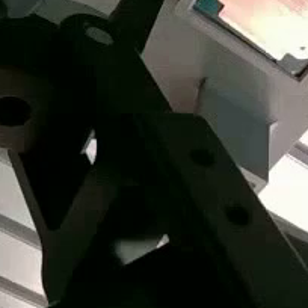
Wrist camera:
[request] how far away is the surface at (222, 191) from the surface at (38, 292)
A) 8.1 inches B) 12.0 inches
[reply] B)
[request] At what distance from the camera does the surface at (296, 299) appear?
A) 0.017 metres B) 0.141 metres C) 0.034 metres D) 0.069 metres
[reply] D)
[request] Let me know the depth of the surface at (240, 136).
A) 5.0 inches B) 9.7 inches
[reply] B)
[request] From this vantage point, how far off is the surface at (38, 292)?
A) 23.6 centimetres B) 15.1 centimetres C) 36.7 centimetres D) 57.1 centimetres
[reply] C)
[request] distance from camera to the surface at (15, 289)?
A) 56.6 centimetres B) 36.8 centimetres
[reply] B)
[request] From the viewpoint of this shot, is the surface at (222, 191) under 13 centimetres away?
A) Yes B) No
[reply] A)
